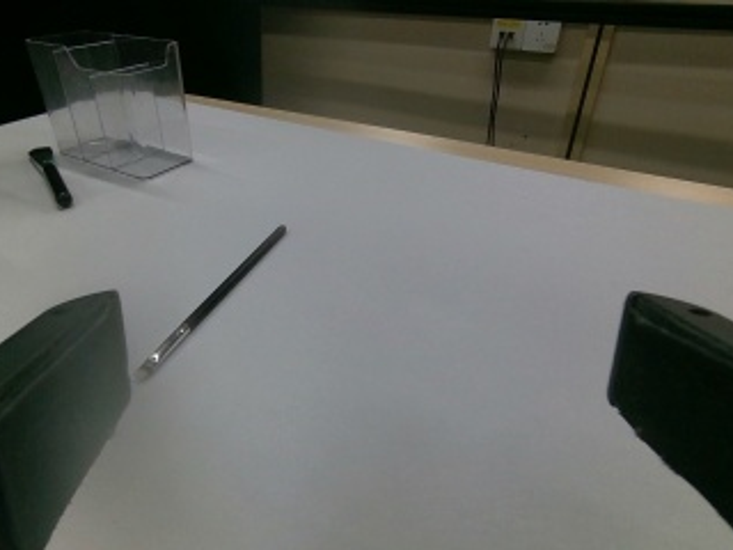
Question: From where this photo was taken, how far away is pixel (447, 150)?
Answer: It's 21.0 inches away.

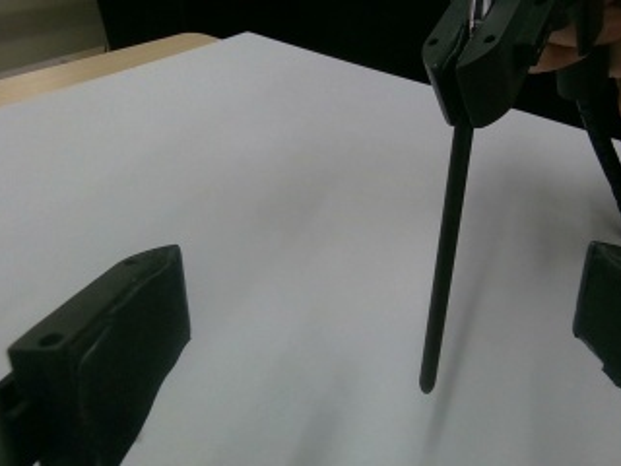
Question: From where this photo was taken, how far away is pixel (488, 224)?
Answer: It's 12.0 inches away.

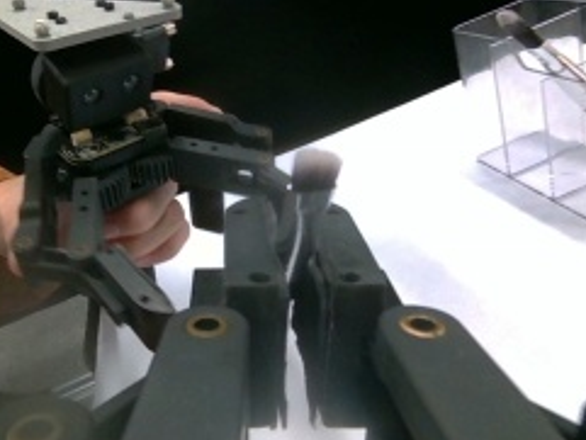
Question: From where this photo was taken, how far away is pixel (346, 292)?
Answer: It's 3.0 inches away.

